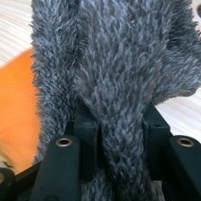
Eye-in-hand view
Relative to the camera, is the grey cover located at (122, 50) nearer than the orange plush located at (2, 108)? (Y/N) Y.
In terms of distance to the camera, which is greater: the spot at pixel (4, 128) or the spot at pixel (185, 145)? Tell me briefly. The spot at pixel (4, 128), it's more distant.
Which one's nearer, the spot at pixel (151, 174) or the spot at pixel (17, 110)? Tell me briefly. Going with the spot at pixel (151, 174).
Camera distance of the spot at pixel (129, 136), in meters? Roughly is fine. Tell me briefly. I'd estimate 0.07 m.
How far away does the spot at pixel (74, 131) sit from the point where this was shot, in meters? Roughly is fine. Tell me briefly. I'd say 0.07 m.
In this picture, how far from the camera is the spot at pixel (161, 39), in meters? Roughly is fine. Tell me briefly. About 0.08 m.
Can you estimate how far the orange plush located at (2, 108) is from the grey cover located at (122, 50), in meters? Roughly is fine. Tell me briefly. About 0.08 m.
